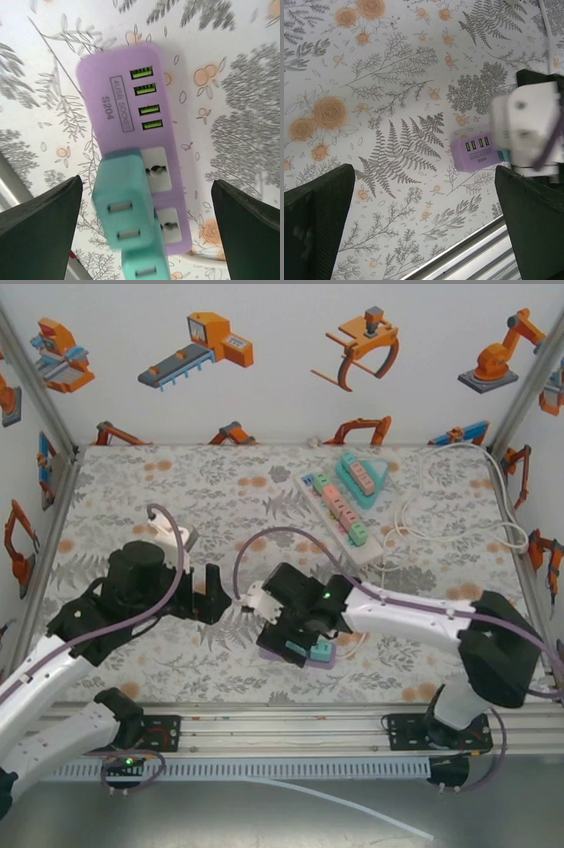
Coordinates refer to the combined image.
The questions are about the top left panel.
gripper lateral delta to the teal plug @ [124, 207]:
left by 0.4 inches
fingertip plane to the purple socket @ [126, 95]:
1.4 inches
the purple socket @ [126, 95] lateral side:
left
